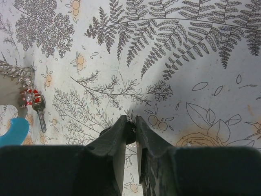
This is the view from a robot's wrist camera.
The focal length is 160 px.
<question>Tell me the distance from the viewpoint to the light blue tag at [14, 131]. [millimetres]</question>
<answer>208 mm.</answer>
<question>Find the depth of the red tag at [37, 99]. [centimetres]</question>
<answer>22.1 cm.</answer>
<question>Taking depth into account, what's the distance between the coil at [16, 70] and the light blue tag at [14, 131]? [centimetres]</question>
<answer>8.2 cm.</answer>
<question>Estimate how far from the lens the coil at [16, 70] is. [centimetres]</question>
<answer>21.5 cm.</answer>
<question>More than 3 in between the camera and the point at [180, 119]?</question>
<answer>Yes.</answer>
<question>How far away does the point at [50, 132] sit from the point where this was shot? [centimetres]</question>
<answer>21.8 cm.</answer>
